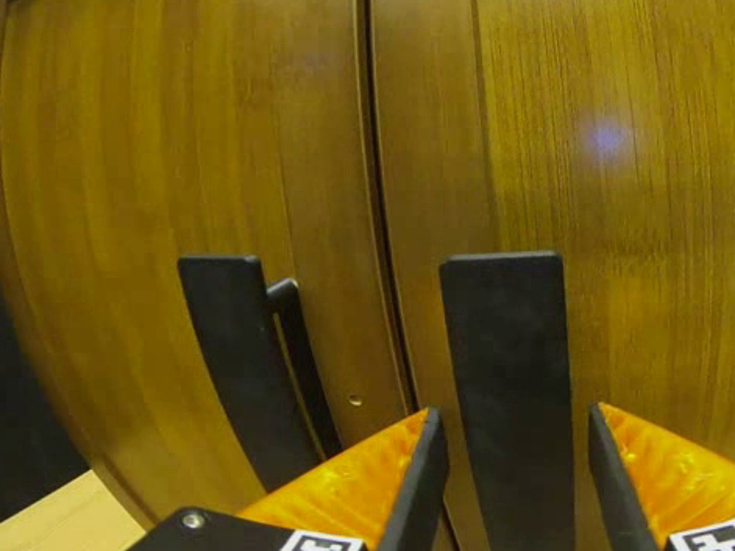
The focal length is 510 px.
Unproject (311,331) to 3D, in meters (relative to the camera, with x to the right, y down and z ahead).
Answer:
(-0.020, 0.023, 0.175)

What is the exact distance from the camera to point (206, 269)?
0.138 m

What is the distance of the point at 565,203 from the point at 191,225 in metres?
0.137

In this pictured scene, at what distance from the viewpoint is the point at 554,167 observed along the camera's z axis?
13.3 cm

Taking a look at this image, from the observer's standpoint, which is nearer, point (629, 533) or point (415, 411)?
point (629, 533)

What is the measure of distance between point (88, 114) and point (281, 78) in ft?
0.355

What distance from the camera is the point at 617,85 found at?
0.389ft

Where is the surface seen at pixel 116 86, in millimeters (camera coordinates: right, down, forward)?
(-112, -80, 180)

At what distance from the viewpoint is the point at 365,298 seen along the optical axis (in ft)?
0.536

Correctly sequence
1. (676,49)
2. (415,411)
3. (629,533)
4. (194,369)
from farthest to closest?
(194,369), (415,411), (676,49), (629,533)

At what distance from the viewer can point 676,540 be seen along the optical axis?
66 mm

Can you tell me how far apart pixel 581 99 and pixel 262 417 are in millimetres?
147

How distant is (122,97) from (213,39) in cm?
5.3

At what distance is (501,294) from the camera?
121 millimetres

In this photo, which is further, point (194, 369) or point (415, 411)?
point (194, 369)

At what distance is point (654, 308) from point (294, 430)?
0.121m

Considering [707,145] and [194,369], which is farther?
[194,369]

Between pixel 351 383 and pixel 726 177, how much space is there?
0.146 metres

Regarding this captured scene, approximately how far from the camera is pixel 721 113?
11.0 cm

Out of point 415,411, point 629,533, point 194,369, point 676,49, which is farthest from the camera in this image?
point 194,369

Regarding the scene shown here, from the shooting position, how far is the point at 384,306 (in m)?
0.162

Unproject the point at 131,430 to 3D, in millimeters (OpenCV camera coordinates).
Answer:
(-143, 108, 260)

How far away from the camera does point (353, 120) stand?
0.144m
